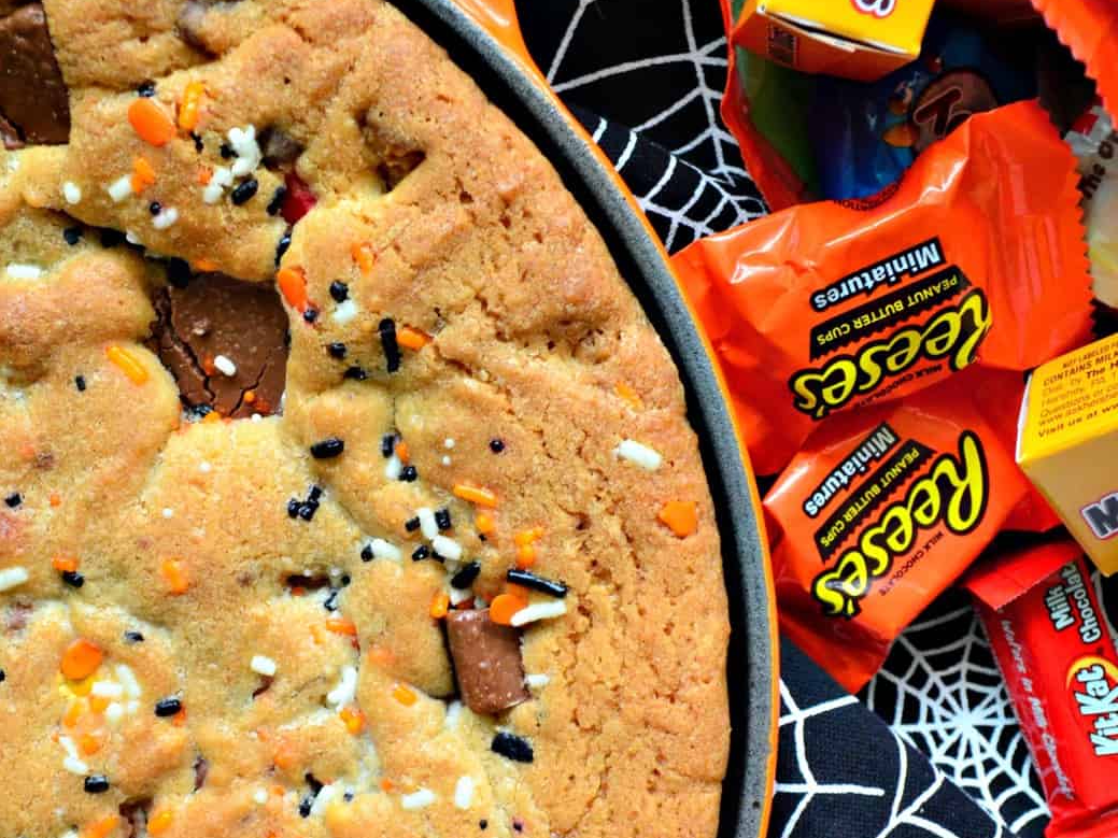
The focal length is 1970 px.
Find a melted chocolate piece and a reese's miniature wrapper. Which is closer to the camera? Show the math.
Melted chocolate piece: pixel (23, 77), depth: about 27.8 cm
Reese's miniature wrapper: pixel (899, 284), depth: about 33.0 cm
Compare the depths: 27.8 < 33.0
Closer: melted chocolate piece
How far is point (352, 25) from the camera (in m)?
0.279
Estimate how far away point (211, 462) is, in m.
0.287
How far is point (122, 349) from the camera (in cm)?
28.5
